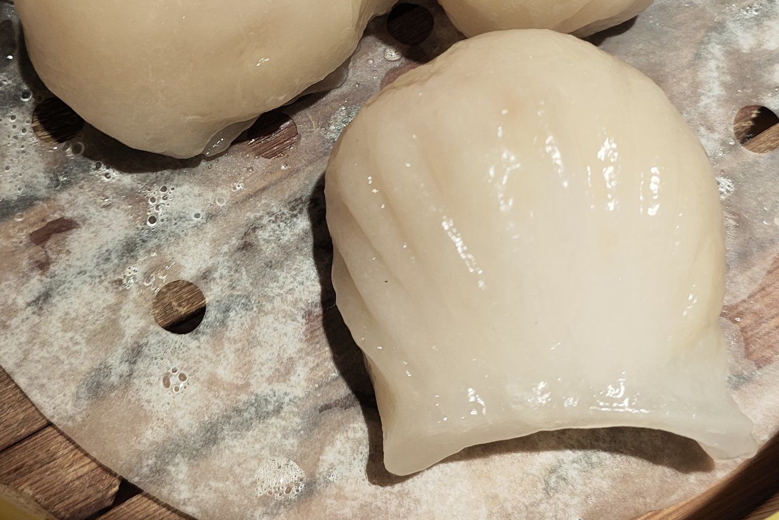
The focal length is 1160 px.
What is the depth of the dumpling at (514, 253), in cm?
14.4
